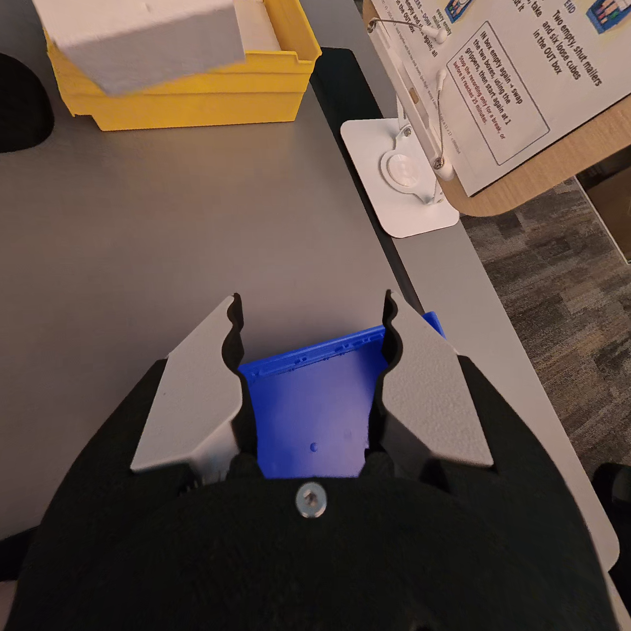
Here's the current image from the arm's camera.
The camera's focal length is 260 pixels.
(1) How far are the spot at (628,399) and the spot at (393,284) from each other?
Options: 387 cm | 1356 cm | 724 cm | 206 cm
Solution: 206 cm
(2) How far are the spot at (433,268) and the spot at (8,7) from each other?
Options: 67 cm | 15 cm | 32 cm | 7 cm
Solution: 67 cm
(3) How far are the spot at (373,122) and the spot at (56,70) from each other?
Options: 64 cm | 95 cm | 142 cm | 42 cm
Solution: 42 cm
(4) depth of the spot at (8,7)
Options: 34 cm | 103 cm | 59 cm
Solution: 34 cm
(5) How far back from the spot at (599,7) is the spot at (433,268) along the optical axis?
Options: 23 cm | 42 cm
Solution: 23 cm
(6) At what distance from the camera does the spot at (56,70) appear?
Options: 26 cm | 49 cm
Solution: 26 cm
(7) what is the distance from camera to the spot at (373,122) minus the distance to the spot at (393,284)
Options: 4 cm | 3 cm | 2 cm | 7 cm
Solution: 7 cm
(8) camera to the spot at (628,399) distance pls
Options: 150 cm | 264 cm
Solution: 150 cm
